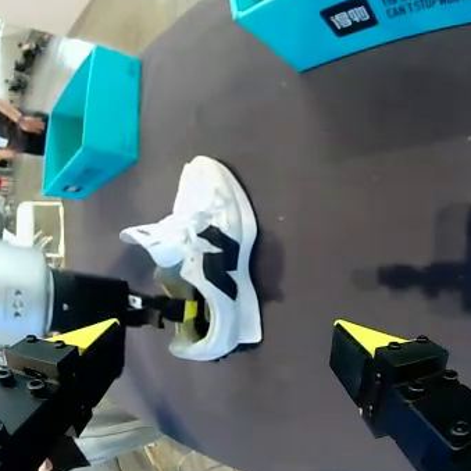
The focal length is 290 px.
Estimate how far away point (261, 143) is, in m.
0.41
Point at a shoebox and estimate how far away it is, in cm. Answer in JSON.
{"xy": [311, 17], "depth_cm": 25.3}
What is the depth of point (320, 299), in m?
0.34
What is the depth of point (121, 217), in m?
0.67
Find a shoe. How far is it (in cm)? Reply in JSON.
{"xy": [203, 242], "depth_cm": 36.7}
